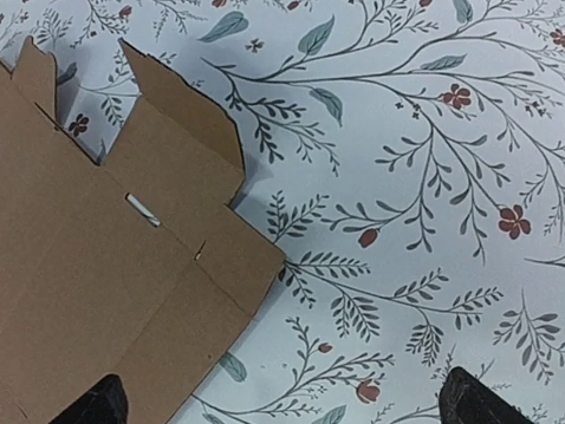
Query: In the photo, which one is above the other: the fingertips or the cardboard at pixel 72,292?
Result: the cardboard at pixel 72,292
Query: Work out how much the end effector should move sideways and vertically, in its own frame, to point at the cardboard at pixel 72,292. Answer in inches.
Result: left: 5.2 in, then down: 2.7 in
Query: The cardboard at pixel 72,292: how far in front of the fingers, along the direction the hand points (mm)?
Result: 118 mm
